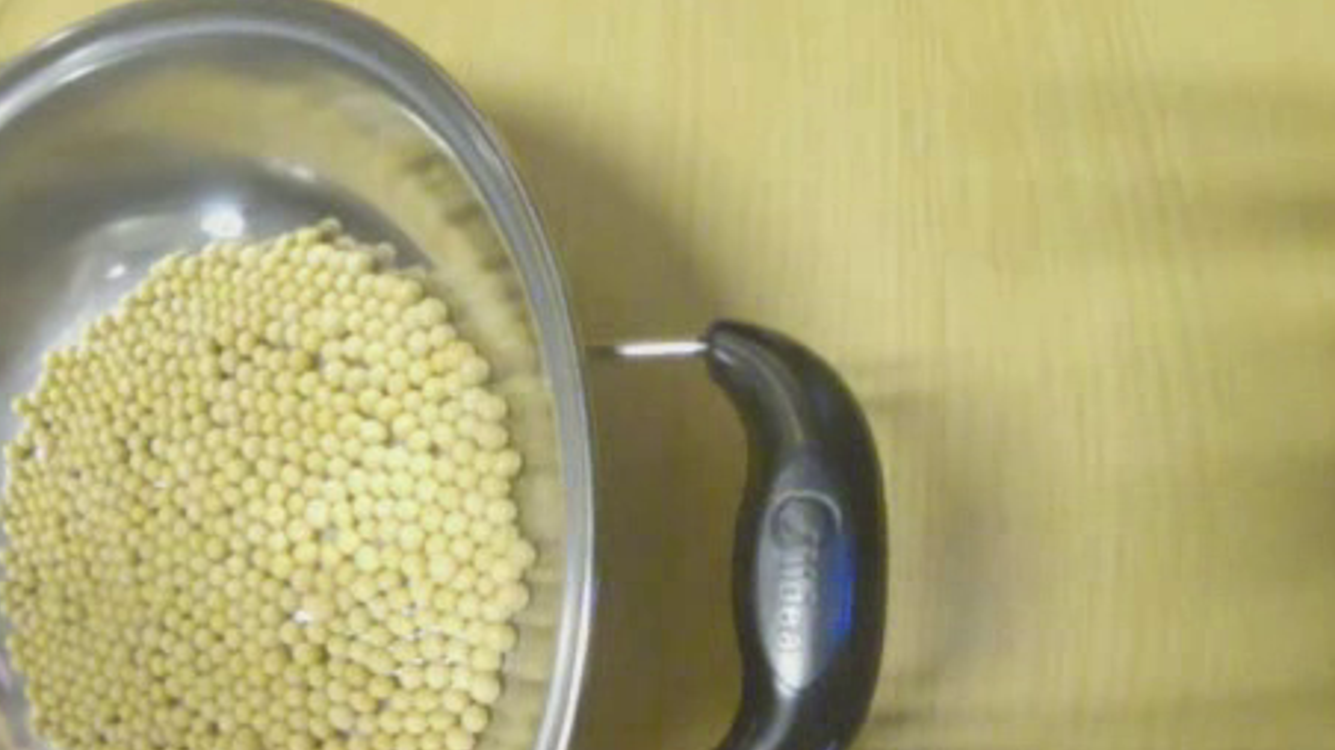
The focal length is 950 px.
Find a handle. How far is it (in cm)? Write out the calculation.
Pixel: (813, 494)
Edges: (733, 571), (884, 575)
Size in pixels = sqrt((884 - 733)^2 + (575 - 571)^2) = 151 px
Physical size ≈ 2.1 cm
Depth = focal length * physical size / size in pixels = 950 * 2.1 / 151 = 13.2 cm
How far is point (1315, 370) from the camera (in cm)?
17.8
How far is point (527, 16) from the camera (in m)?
0.250
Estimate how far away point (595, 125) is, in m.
0.234
